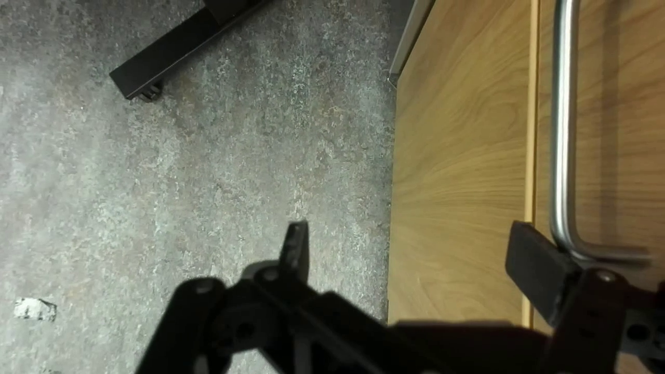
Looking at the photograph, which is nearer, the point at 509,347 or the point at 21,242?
the point at 509,347

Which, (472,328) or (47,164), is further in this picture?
(47,164)

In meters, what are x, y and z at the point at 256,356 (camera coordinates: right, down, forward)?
(-0.183, 0.399, 0.901)

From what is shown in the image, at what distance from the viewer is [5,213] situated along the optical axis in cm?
92.0

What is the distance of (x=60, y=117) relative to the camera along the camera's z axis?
929 mm

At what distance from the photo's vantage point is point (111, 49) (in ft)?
3.07

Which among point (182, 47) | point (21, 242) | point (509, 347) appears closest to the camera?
point (509, 347)

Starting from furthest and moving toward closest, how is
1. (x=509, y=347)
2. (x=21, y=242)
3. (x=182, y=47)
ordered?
(x=21, y=242), (x=182, y=47), (x=509, y=347)

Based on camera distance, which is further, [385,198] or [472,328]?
[385,198]

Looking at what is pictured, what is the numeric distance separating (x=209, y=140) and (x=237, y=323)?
86.7cm

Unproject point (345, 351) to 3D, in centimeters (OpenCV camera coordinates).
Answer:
(0.2, 3.5, 8.0)

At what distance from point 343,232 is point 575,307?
81.8 centimetres

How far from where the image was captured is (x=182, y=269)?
0.91m

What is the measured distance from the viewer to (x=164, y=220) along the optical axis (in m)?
0.91

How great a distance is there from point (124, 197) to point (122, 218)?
0.05 meters

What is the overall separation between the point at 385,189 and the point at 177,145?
51.2cm

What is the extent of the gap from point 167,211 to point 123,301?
236 millimetres

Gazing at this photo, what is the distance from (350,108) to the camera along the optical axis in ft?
3.01

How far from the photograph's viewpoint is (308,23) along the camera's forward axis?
0.93 m

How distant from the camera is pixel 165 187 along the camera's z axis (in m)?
0.92

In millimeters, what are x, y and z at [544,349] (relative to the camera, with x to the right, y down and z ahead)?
(43, 33, 78)

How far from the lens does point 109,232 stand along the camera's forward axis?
2.997 feet

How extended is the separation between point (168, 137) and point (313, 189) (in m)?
0.37
